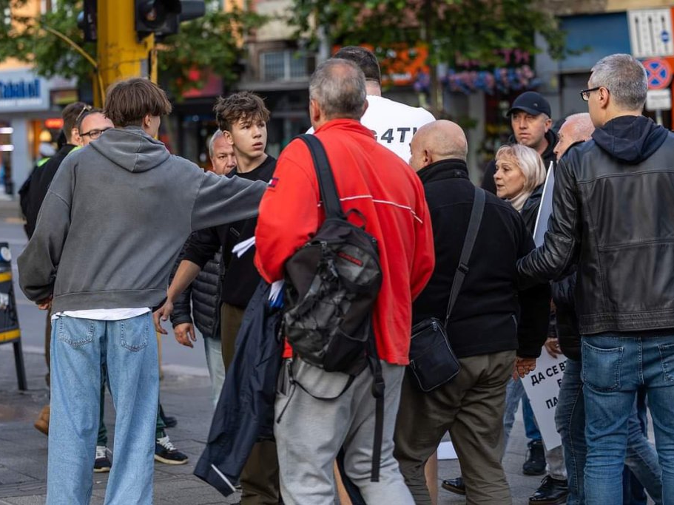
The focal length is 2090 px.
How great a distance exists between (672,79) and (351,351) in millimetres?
37255

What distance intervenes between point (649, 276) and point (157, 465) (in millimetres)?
4567

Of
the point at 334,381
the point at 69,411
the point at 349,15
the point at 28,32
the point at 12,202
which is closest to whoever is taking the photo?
the point at 334,381

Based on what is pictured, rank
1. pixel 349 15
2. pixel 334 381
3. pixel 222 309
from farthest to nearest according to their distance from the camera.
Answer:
pixel 349 15 → pixel 222 309 → pixel 334 381

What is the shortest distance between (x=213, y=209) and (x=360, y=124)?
1187 millimetres

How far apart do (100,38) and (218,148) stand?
474 centimetres

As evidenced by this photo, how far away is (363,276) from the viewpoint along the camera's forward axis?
680 centimetres

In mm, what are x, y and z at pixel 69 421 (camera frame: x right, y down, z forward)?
(-1054, 666, 8274)

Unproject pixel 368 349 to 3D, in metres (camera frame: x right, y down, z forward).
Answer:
(0.11, 0.33, 7.18)

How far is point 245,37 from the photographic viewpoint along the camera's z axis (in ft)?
189

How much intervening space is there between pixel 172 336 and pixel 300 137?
15.2 meters

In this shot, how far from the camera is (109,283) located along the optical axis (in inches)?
321

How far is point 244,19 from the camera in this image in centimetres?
5495

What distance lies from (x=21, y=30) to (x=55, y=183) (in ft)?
175

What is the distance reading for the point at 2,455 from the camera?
12388 millimetres

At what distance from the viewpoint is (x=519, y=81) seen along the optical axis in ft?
151

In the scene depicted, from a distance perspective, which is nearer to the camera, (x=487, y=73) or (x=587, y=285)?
(x=587, y=285)

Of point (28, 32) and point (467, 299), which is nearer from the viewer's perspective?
point (467, 299)

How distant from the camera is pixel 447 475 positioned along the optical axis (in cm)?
1150

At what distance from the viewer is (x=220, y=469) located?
7166 millimetres

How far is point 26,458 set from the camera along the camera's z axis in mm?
12246

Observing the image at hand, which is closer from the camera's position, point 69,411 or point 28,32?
point 69,411

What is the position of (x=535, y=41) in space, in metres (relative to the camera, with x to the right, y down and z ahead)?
(4.34, -4.63, 45.83)
